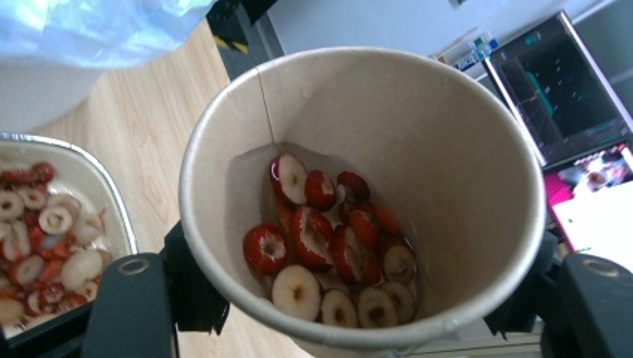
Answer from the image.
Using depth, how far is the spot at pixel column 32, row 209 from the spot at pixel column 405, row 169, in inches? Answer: 8.6 in.
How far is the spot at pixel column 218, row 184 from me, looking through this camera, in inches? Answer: 3.4 in.
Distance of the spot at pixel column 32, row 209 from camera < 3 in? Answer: No.
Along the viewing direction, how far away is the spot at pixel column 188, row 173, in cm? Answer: 7.2 cm.
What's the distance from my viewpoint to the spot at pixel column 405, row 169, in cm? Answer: 12.2 cm.
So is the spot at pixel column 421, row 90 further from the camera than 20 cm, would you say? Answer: No.
